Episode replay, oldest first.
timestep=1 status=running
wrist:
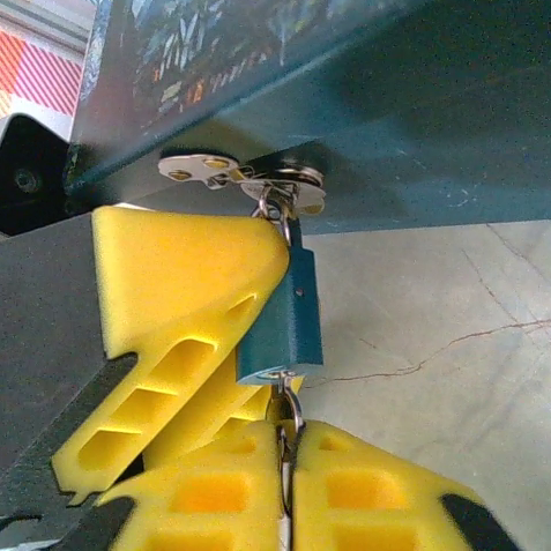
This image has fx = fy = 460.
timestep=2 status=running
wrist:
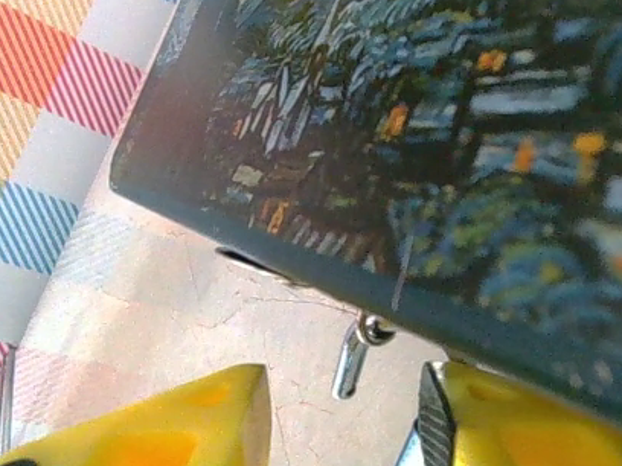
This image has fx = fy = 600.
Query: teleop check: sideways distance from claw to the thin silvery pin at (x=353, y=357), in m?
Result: 0.002 m right
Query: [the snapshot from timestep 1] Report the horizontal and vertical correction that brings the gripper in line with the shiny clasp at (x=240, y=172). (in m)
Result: 0.009 m left / 0.051 m up
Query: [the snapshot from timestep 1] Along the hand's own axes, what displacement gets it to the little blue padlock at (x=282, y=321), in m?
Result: 0.001 m left / 0.027 m up / 0.004 m forward
